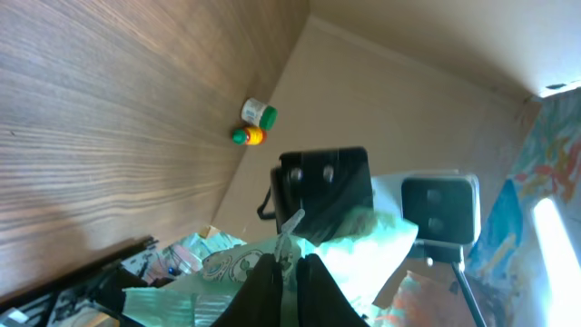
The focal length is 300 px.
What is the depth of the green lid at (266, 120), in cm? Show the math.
True span ≈ 6.3 cm
Edges: (263, 128), (274, 107)
Span in the image = √((274 − 263)² + (128 − 107)²) = 24 px
Distance = focal length × true span ÷ span in the image = 300 × 6.3 ÷ 24 = 78.8 cm
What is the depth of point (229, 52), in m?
0.58
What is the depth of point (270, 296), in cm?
7.0
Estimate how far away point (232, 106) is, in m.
0.72
